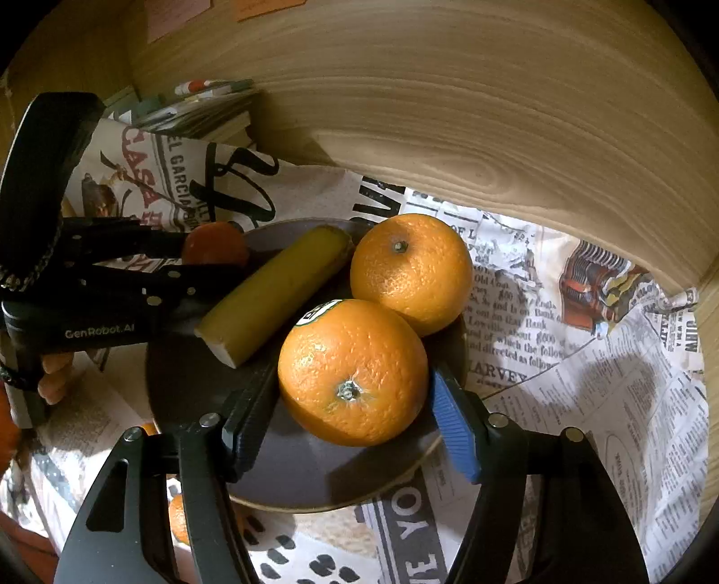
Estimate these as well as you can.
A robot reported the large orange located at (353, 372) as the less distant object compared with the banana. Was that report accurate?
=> yes
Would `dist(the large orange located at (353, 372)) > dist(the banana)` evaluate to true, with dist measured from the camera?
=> no
